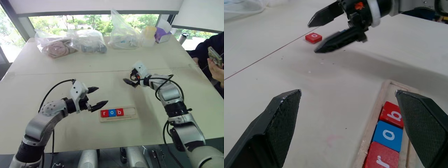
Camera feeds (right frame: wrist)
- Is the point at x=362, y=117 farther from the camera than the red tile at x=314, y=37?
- no
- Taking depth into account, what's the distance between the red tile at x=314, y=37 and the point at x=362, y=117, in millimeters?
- 224 mm
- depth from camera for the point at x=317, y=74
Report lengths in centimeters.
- 24.5 cm
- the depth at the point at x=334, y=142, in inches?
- 6.4 in
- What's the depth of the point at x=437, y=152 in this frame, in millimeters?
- 62 mm
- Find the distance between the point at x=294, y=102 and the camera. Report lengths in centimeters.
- 9.1 cm
